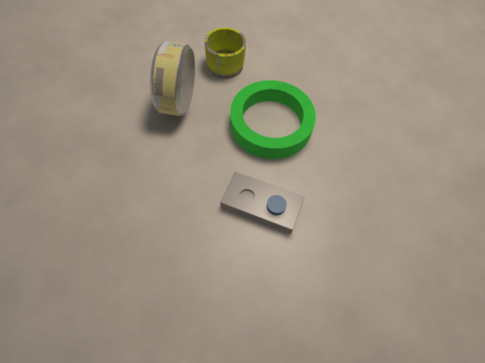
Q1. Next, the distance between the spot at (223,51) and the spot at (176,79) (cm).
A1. 14.7

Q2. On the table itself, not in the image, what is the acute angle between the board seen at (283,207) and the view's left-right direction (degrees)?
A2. 22

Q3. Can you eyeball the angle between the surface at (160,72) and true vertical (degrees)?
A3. 56

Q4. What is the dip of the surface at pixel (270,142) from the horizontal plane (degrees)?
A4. 0

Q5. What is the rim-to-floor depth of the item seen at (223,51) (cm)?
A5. 4.0

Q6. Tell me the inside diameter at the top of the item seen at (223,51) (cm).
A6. 4.8

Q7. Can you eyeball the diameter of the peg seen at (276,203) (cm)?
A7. 2.1

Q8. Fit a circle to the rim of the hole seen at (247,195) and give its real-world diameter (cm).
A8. 1.7

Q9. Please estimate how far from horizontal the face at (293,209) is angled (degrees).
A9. 0

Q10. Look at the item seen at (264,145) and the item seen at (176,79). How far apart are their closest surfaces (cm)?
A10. 5.5

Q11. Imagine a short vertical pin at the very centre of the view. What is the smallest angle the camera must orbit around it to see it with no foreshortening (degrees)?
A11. 62

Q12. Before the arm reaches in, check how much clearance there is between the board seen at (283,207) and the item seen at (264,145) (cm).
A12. 3.8

